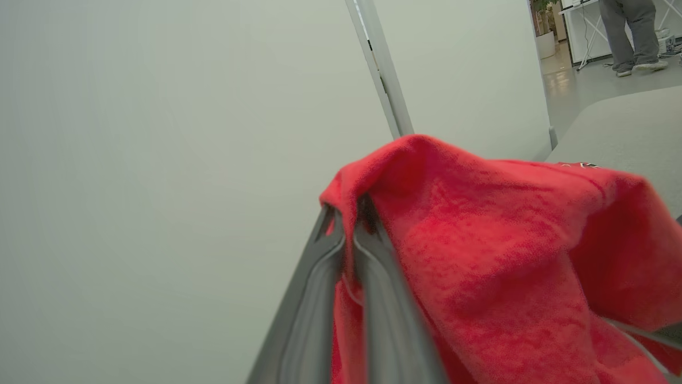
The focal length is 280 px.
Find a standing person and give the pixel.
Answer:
(627, 27)

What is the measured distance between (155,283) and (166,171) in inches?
7.04

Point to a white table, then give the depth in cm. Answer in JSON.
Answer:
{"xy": [581, 6], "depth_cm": 286.5}

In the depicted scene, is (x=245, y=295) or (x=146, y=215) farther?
(x=245, y=295)

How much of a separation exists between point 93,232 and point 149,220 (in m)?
0.071

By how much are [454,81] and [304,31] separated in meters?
0.537

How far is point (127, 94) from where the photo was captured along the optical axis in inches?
15.34

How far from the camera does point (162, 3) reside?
0.402 metres

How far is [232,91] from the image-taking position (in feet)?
1.577

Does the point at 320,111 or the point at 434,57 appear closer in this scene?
the point at 320,111

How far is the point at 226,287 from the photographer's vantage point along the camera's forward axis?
504mm

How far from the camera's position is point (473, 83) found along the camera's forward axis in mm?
933

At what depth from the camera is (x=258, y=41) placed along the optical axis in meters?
0.499

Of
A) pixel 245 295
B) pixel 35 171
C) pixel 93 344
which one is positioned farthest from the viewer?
pixel 245 295

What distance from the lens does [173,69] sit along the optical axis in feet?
1.385

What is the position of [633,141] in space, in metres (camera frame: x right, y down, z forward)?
(0.741, -0.126, 0.667)

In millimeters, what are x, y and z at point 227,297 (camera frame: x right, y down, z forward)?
(-204, 190, 506)

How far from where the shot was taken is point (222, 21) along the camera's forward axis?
1.499 feet

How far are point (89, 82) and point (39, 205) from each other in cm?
17.6
